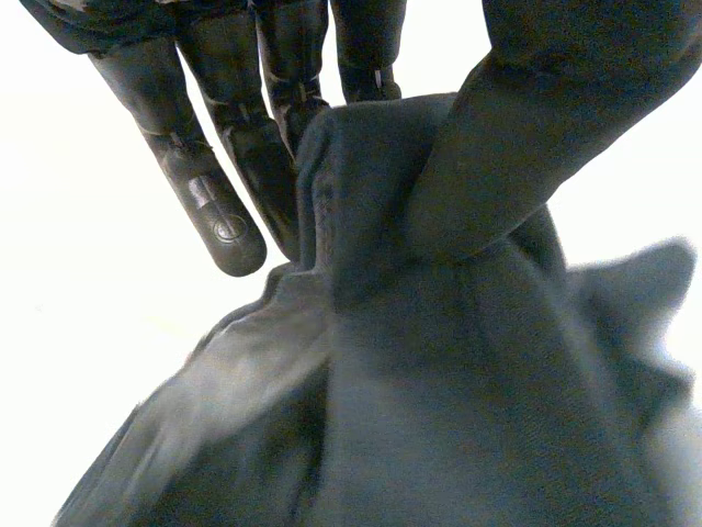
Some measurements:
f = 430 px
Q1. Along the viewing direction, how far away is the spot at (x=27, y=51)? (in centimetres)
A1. Approximately 43.9 centimetres.

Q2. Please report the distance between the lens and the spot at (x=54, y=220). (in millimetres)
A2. I'd estimate 477 millimetres.

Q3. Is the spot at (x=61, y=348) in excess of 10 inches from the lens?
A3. Yes

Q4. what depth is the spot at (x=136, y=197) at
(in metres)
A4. About 0.488 metres from the camera.

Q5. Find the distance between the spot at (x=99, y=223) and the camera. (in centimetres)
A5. Somewhere near 48.7 centimetres.

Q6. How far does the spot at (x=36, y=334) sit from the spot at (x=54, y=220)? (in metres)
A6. 0.130 metres

